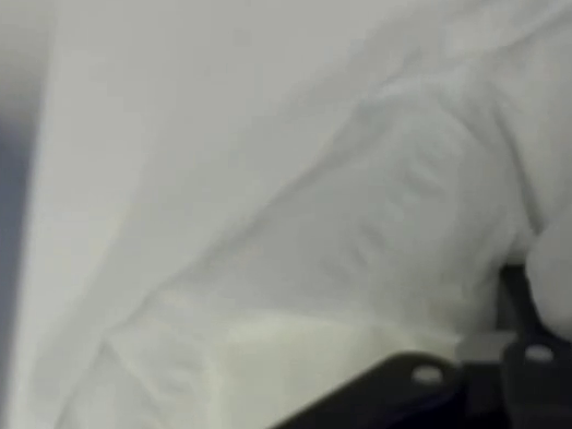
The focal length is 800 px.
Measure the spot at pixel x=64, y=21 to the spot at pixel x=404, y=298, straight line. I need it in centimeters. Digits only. 9.1
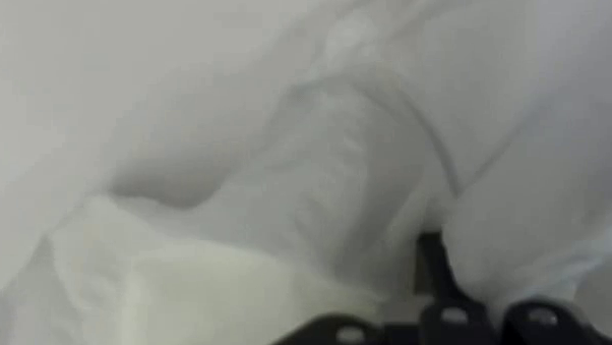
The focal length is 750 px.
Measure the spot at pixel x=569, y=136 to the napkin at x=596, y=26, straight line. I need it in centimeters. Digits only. 2.3
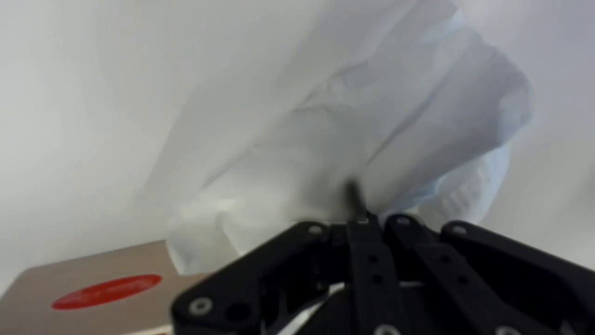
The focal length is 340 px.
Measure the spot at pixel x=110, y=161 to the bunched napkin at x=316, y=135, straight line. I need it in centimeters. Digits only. 10.9
